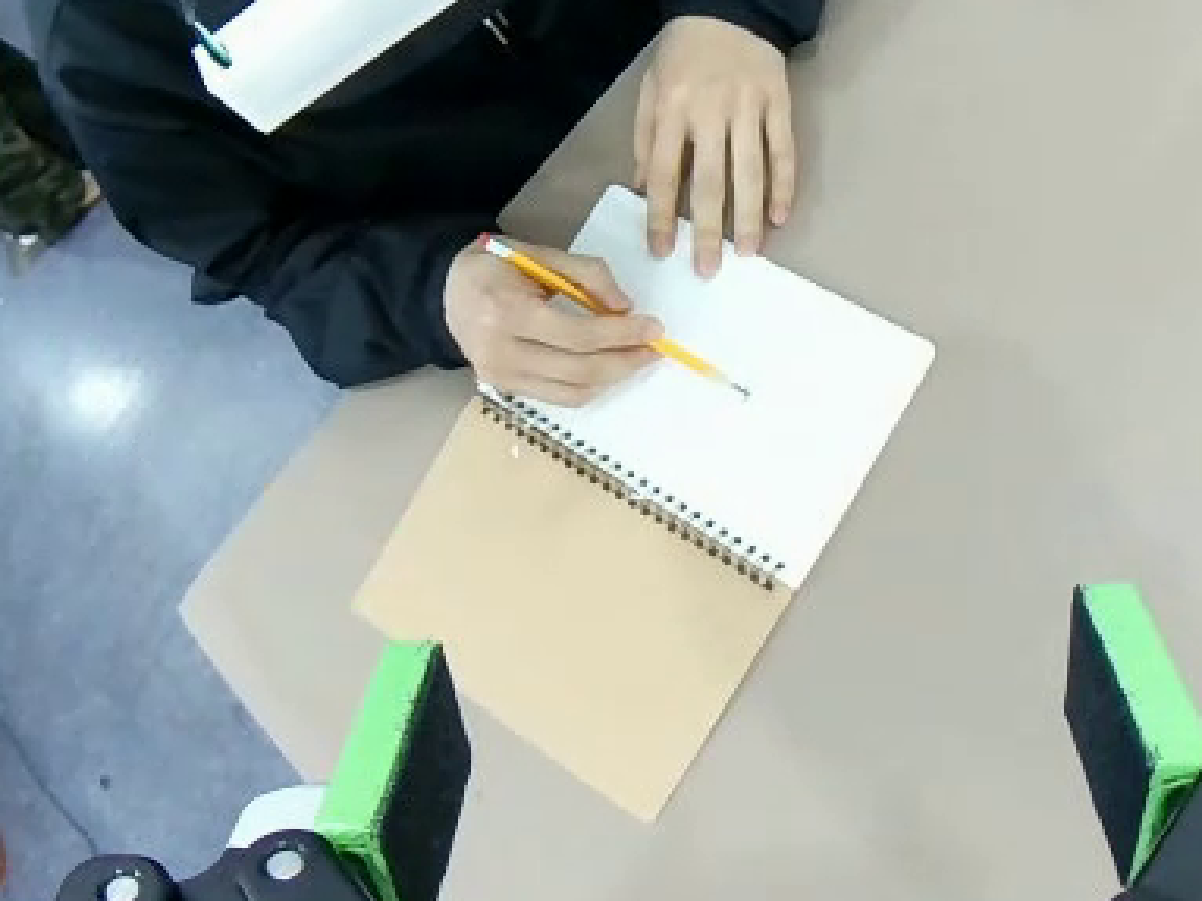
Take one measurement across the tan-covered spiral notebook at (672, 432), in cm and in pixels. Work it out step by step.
Actual size: about 28.0 cm
Endpoints: (498, 717), (774, 267)
Size in pixels = sqrt((774 - 498)^2 + (717 - 267)^2) = 528 px
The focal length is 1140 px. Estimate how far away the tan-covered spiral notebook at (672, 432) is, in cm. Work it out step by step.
Depth = focal length * actual size / size in pixels = 1140 * 28.0 / 528 = 60.5 cm
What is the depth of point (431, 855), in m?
0.116
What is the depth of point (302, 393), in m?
1.691
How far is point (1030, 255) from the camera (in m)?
0.563
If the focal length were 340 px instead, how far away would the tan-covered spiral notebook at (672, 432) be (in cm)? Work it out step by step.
Depth = focal length * actual size / size in pixels = 340 * 28.0 / 528 = 18.0 cm
